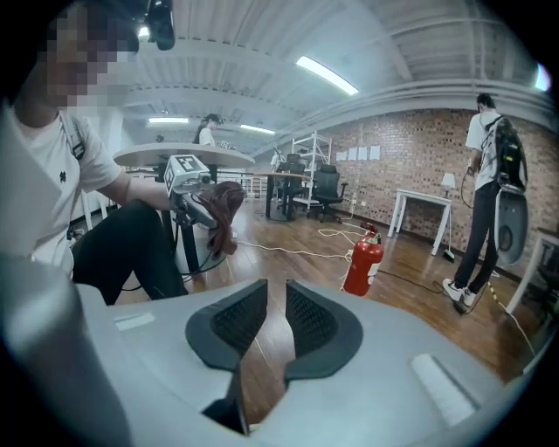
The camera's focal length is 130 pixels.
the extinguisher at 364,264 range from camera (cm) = 44
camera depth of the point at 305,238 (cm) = 135
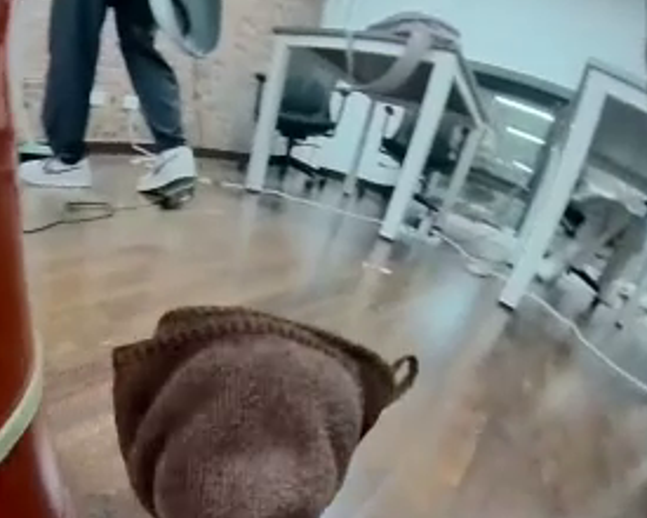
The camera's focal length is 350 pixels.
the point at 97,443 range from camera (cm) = 22
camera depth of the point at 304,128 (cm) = 233
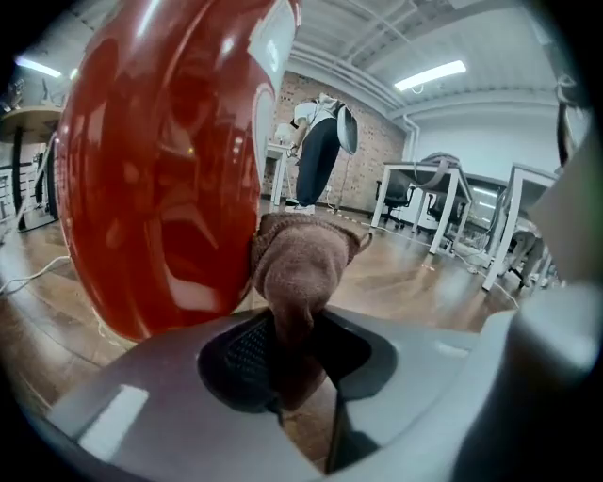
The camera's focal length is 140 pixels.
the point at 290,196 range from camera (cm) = 228
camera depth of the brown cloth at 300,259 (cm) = 8
